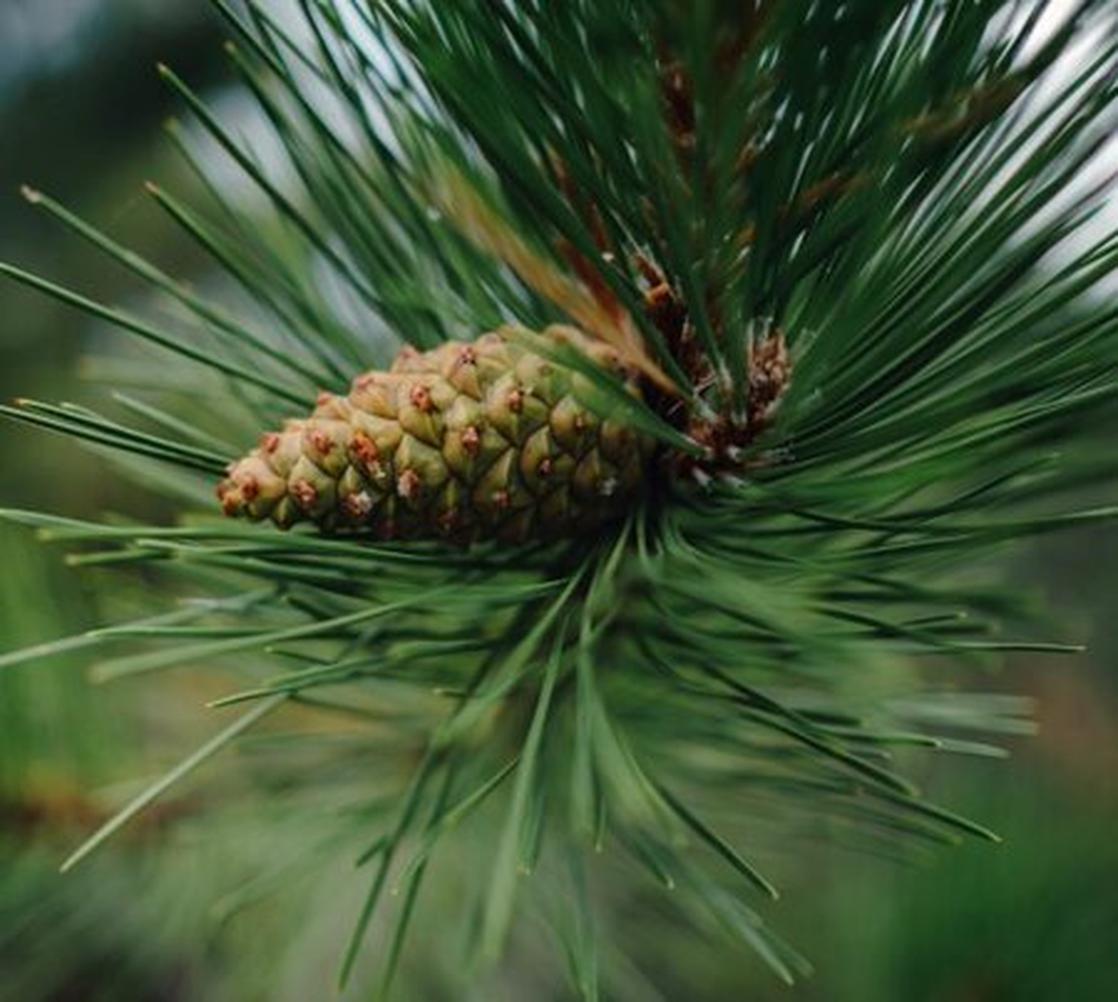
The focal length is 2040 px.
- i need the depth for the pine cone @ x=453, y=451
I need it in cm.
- Its depth is about 31.9 cm.
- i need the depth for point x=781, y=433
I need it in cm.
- Its depth is about 31.9 cm.
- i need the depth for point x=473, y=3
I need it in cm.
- Its depth is about 29.5 cm.
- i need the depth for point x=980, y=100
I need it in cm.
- Its depth is about 28.7 cm.
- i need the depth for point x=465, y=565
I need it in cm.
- Its depth is about 34.6 cm.
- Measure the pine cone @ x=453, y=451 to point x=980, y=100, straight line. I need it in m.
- Around 0.095 m.
